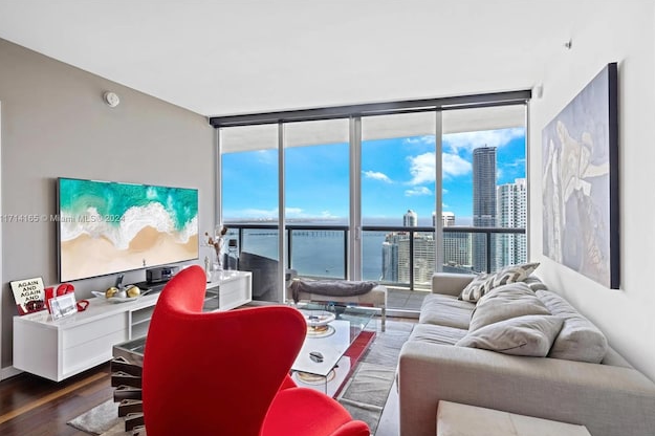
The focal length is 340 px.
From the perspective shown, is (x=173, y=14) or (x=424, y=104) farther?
(x=424, y=104)

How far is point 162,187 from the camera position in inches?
149

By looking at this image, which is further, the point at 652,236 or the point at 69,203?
the point at 69,203

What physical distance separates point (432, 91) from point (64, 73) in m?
3.41

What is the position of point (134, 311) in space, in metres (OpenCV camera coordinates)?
(-1.70, 0.83, 3.01)

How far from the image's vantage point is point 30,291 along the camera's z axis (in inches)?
102

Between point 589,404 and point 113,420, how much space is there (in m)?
2.43

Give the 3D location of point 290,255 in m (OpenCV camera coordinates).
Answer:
(-0.50, 0.51, 4.70)

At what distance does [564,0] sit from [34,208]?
13.0 feet

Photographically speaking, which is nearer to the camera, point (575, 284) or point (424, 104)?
point (575, 284)

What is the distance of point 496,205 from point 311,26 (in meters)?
2.74

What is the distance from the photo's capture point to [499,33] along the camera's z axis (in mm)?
2471

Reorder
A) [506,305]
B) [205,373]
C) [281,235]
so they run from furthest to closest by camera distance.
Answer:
[281,235] > [506,305] > [205,373]

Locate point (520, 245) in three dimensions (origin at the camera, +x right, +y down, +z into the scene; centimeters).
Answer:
(214, 31, 381)

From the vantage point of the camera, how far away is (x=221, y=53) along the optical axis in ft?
9.05

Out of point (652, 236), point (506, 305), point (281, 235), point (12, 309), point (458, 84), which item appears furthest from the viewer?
point (281, 235)

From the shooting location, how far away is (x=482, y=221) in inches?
152

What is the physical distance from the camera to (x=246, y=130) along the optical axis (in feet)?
15.6

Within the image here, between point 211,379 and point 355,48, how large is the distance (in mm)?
2620

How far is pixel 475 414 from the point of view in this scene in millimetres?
1305

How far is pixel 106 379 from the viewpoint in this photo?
256 centimetres

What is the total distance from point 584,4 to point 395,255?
2967mm

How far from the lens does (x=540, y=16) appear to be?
7.44ft
